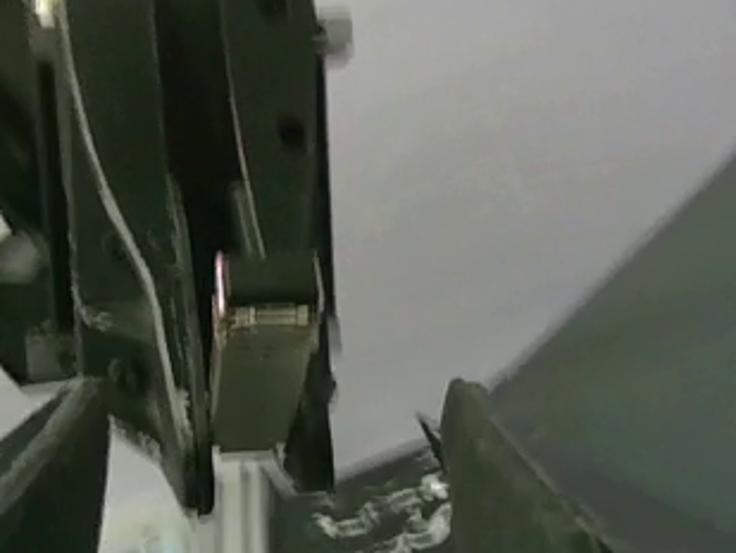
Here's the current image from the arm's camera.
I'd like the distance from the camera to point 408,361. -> 35.4 in
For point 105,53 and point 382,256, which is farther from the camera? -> point 382,256
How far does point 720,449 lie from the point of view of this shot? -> 13.5 in
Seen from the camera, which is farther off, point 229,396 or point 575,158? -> point 575,158
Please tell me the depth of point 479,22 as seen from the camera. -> 29.3 in
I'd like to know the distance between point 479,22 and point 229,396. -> 24.9 in
